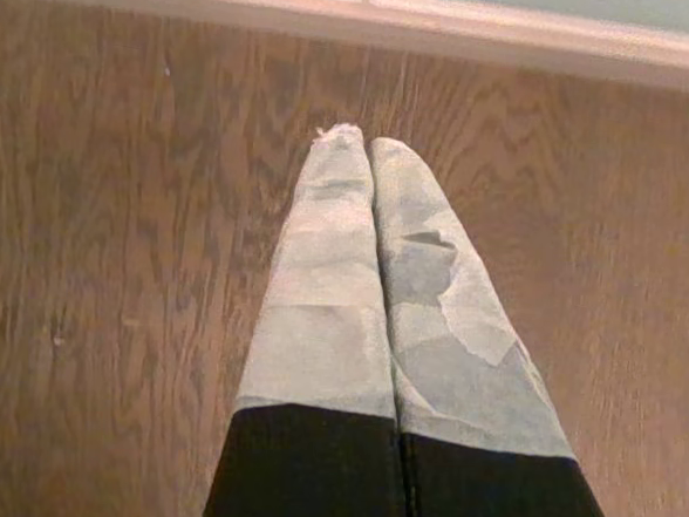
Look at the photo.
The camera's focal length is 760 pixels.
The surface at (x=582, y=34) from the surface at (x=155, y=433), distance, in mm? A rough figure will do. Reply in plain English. The estimated distance from the surface at (x=155, y=433) to the surface at (x=582, y=34) is 447mm.
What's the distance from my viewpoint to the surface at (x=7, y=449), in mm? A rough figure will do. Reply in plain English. The camera sees the surface at (x=7, y=449) at a depth of 588mm.
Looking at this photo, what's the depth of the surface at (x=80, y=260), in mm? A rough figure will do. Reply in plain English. Relative to the camera, the surface at (x=80, y=260) sits at a depth of 598mm.
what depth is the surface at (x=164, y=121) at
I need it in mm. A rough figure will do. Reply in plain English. In camera coordinates, the surface at (x=164, y=121) has a depth of 607mm.
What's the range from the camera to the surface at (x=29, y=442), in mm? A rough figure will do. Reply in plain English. Measured from the camera, the surface at (x=29, y=442) is 590mm away.
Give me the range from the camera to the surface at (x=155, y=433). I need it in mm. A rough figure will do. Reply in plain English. The range from the camera to the surface at (x=155, y=433) is 599mm.
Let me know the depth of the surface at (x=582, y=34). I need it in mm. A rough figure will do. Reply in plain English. The distance from the camera to the surface at (x=582, y=34) is 562mm.
